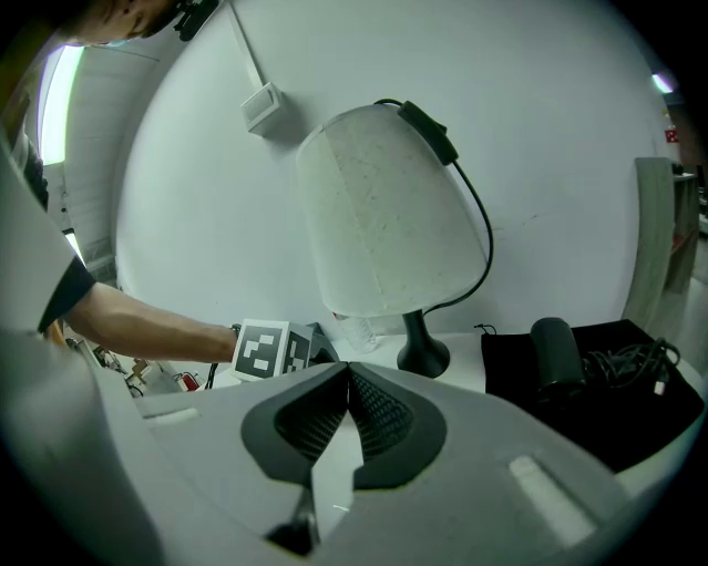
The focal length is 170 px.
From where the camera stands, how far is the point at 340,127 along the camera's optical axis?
10.5cm

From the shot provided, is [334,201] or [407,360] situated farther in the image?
[407,360]

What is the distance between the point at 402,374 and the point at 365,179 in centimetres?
13.3

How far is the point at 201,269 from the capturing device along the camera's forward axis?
0.480 m

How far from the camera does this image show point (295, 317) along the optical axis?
0.449m

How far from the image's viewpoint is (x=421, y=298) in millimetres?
119

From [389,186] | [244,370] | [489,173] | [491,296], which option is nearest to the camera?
[389,186]

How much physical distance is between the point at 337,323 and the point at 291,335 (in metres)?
0.261

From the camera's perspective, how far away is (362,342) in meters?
0.358

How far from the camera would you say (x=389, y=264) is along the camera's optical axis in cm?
12.0

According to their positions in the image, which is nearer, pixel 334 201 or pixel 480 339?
pixel 334 201

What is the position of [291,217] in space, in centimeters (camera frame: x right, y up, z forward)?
(-13.5, 14.2, 33.7)

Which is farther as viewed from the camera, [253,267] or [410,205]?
[253,267]

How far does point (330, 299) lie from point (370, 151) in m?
0.136

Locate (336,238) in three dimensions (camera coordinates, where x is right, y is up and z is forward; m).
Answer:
(-0.015, 0.037, 0.136)

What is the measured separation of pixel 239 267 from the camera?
42.6cm

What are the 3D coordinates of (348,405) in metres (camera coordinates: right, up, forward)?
(-0.004, -0.083, 0.099)

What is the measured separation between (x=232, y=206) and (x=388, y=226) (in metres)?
0.446

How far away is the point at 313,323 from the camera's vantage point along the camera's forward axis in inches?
17.28

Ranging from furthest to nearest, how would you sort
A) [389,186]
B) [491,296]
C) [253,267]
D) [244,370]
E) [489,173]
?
[253,267], [491,296], [489,173], [244,370], [389,186]

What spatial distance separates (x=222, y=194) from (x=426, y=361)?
2.003 ft

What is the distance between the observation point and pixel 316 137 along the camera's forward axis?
0.115 meters

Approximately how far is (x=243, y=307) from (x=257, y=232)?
0.898 feet
